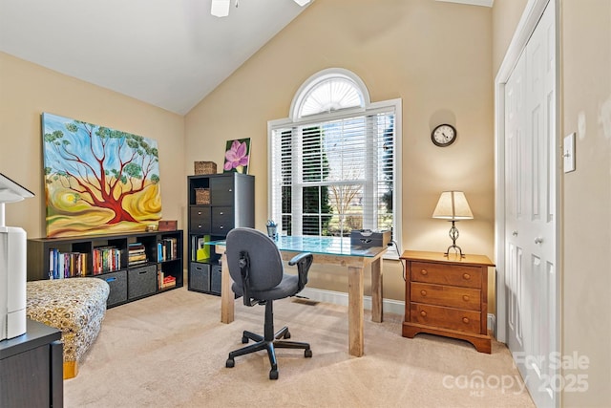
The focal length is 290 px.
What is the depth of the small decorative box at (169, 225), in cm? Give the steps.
Opposite edges: (158, 225), (177, 225)
Physical span: about 27.0 cm
Span in pixels = 177 - 158 = 19 px
Distance from the camera = focal length * physical span / span in pixels = 290 * 27.0 / 19 = 412.1 cm
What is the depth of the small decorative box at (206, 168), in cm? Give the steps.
Opposite edges: (193, 168), (217, 167)
Physical span: about 31.9 cm
Span in pixels = sqrt((217 - 193)^2 + (168 - 167)^2) = 24 px
Distance from the camera = focal length * physical span / span in pixels = 290 * 31.9 / 24 = 385.5 cm
